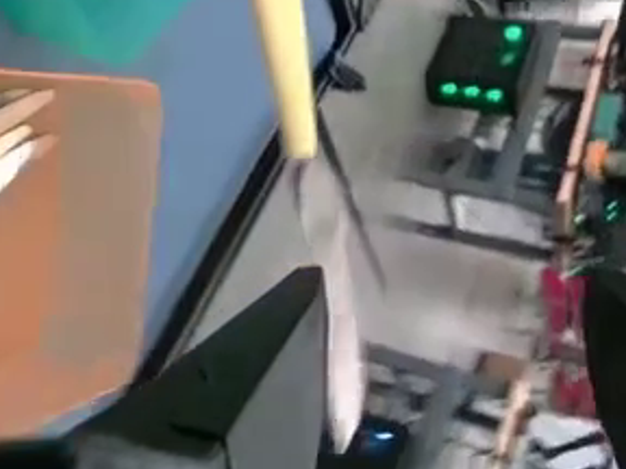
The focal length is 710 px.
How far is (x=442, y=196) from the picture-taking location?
12.915 ft

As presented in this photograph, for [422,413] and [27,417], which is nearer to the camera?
[27,417]

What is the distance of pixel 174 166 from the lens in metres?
0.550

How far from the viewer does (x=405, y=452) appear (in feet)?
8.811

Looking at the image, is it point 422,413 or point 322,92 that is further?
point 422,413

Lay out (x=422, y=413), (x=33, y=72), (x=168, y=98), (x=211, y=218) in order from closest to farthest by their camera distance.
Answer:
1. (x=33, y=72)
2. (x=168, y=98)
3. (x=211, y=218)
4. (x=422, y=413)

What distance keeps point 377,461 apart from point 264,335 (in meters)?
2.754

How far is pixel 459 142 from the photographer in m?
3.784

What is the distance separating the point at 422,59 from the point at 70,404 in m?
3.229

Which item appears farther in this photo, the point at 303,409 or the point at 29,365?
the point at 29,365

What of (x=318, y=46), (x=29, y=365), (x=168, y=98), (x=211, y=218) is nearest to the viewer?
(x=29, y=365)

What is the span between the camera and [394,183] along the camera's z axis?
346.7 cm

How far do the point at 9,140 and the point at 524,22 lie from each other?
3.529 metres

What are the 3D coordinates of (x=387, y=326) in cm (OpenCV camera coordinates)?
(41.3, 49.5, 386.7)

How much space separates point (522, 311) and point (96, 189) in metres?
4.091

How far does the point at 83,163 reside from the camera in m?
0.440

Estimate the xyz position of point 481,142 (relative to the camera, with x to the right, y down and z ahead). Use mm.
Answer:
(901, -493, 3697)

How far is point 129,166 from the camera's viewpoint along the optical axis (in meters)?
0.428

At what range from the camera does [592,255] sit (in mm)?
3546

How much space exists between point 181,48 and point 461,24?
335.7 centimetres

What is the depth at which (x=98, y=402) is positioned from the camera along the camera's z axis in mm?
432

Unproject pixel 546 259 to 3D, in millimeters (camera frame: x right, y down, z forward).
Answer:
(1237, 132, 3667)
